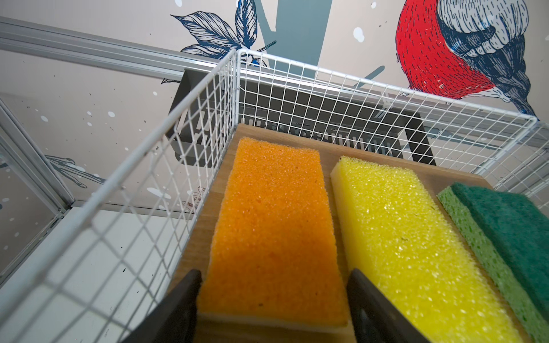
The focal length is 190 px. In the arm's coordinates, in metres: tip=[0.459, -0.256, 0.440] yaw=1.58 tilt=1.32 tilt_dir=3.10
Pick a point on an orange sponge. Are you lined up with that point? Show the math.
Orange sponge: at (276, 231)
Spot straight below the gripper: (271, 278)
Error right in the image ~ 0.000 m
Error up in the image ~ 0.017 m
Image right, in the arm's axes = (cos(yaw), sin(yaw)) = (cos(1.58), sin(1.58)) = (-0.009, 1.000)
Image up, in the arm's axes = (-sin(yaw), cos(yaw)) = (-1.000, -0.009)
Move = error right * image right + error up * image up = 0.000 * (-0.009, 1.000) + 0.017 * (-1.000, -0.009) = (-0.017, 0.000) m
Goal = tip + move = (0.459, -0.256) + (-0.017, 0.000) = (0.442, -0.256) m
Length of the move = sqrt((-0.017)**2 + 0.000**2) = 0.017 m
Lined up (within 0.02 m)? 0.017 < 0.02, so yes
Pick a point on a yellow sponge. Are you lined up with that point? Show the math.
Yellow sponge: at (409, 246)
Spot straight below the gripper: (271, 278)
Error right in the image ~ 0.082 m
Error up in the image ~ 0.019 m
Image right, in the arm's axes = (cos(yaw), sin(yaw)) = (cos(1.58), sin(1.58)) = (-0.009, 1.000)
Image up, in the arm's axes = (-sin(yaw), cos(yaw)) = (-1.000, -0.009)
Move = error right * image right + error up * image up = 0.082 * (-0.009, 1.000) + 0.019 * (-1.000, -0.009) = (-0.020, 0.082) m
Goal = tip + move = (0.459, -0.256) + (-0.020, 0.082) = (0.439, -0.174) m
Length of the move = sqrt((-0.020)**2 + 0.082**2) = 0.084 m
Lined up (within 0.02 m)? 0.084 >= 0.02, so no
